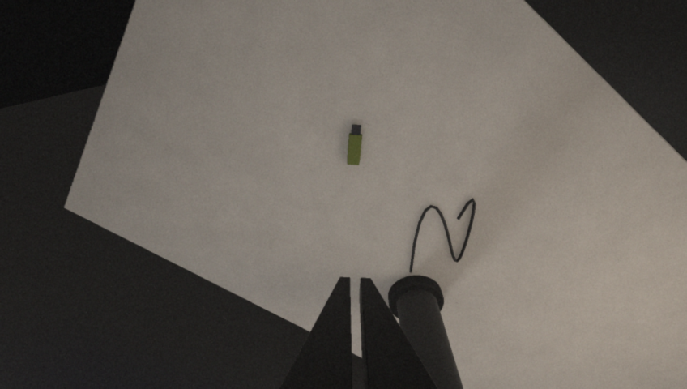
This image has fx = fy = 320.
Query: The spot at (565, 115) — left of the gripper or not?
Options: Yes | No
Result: No
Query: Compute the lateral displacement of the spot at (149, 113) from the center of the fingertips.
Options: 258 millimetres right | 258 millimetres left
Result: 258 millimetres left
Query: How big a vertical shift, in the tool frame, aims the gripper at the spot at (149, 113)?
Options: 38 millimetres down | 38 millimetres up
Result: 38 millimetres up
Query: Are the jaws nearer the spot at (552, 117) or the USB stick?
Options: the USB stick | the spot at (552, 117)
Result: the USB stick
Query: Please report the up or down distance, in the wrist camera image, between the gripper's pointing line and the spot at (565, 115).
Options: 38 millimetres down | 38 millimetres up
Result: 38 millimetres up
